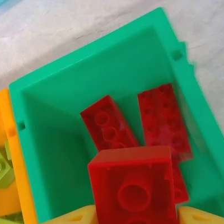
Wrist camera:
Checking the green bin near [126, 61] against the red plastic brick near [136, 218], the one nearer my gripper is the red plastic brick.
